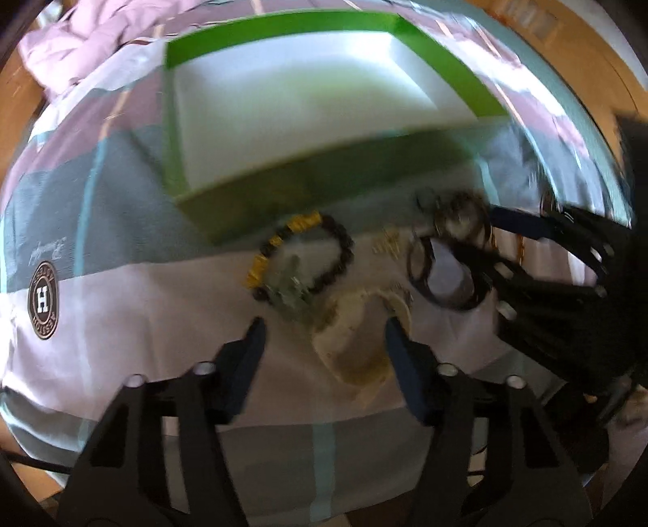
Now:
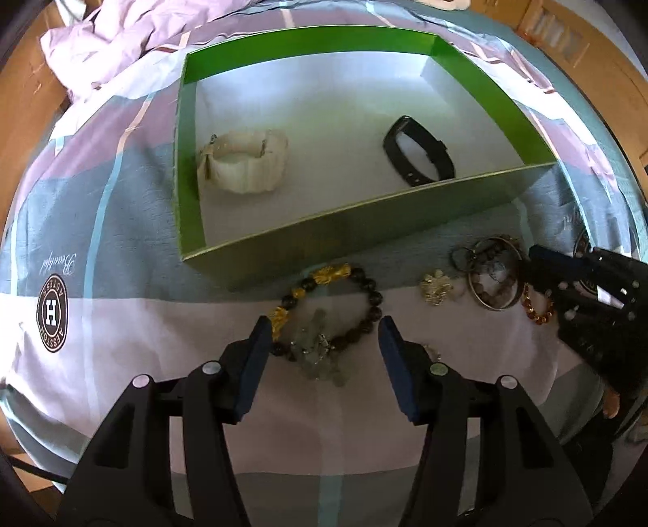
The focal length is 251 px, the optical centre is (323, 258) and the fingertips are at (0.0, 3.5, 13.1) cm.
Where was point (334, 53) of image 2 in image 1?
[303, 35]
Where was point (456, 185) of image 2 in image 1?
[415, 138]
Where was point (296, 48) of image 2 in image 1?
[267, 31]
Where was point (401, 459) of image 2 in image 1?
[389, 400]
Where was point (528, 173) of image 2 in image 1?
[487, 132]
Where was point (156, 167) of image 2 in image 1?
[140, 147]
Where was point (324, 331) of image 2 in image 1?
[299, 275]
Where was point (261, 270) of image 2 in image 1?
[241, 222]
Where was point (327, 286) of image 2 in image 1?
[300, 234]
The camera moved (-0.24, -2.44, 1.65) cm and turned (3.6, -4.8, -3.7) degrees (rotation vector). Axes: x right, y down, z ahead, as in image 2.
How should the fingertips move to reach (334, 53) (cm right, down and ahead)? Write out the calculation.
Same point in image 1: (303, 35)
Lens distortion: too large to triangulate
Depth ≈ 19.6 cm
Right of the camera ≈ 1.1 cm
Down from the camera ≈ -21.4 cm
Offset = (right, down, depth) - fingertips = (1.1, -21.4, 19.6) - (0.0, 3.5, 13.1) = (1.1, -24.9, 6.5) cm
Between the fingers? no
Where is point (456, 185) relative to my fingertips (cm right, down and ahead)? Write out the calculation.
Same point in image 1: (415, 138)
Lens distortion: too large to triangulate
Depth ≈ 11.2 cm
Right of the camera ≈ 6.8 cm
Down from the camera ≈ -3.7 cm
Offset = (right, down, depth) - fingertips = (6.8, -3.7, 11.2) - (0.0, 3.5, 13.1) = (6.8, -7.2, -1.9) cm
Between the fingers? no
